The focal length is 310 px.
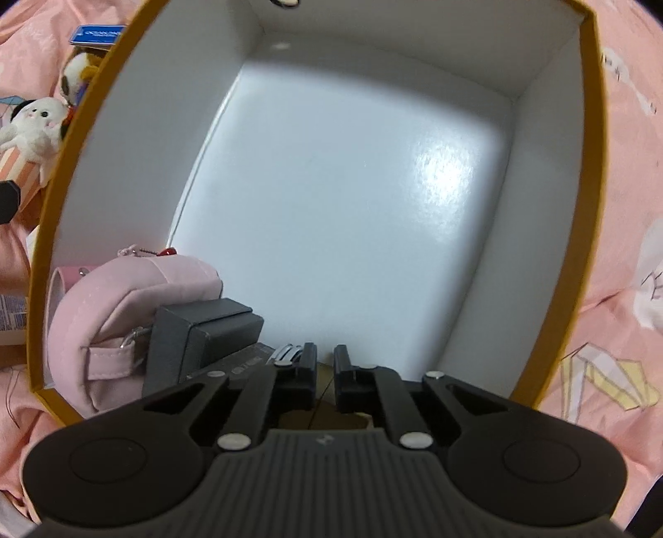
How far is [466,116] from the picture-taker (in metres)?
0.178

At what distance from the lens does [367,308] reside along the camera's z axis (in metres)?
0.188

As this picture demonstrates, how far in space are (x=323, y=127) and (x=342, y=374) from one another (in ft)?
0.531

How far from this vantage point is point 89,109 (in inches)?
3.84

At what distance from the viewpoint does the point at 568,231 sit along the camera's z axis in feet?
0.294

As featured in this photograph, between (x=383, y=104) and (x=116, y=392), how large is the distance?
0.231 metres

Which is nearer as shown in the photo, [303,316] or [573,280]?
[573,280]

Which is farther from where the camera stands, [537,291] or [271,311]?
[271,311]

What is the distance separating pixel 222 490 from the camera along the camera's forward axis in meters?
0.041

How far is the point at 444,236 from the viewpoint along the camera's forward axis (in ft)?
0.597

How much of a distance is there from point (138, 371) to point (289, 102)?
19.4 centimetres

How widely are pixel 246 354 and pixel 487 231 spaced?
0.536 feet

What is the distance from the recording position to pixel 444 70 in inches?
7.01

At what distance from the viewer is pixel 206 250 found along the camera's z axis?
7.96 inches

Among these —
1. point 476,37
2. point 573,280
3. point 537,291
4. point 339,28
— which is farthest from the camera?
point 339,28

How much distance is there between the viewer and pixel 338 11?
0.153 m

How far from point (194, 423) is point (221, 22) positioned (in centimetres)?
22.9

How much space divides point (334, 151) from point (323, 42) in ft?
0.326

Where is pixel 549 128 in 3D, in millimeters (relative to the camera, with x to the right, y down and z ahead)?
(117, -79, 117)

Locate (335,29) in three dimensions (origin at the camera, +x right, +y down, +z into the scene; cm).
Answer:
(0.6, -18.2, 17.4)

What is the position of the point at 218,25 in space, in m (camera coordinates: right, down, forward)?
(-0.074, -0.170, 0.147)

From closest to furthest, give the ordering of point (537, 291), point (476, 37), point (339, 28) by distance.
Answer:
point (537, 291), point (476, 37), point (339, 28)

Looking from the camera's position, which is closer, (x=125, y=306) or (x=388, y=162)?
(x=125, y=306)
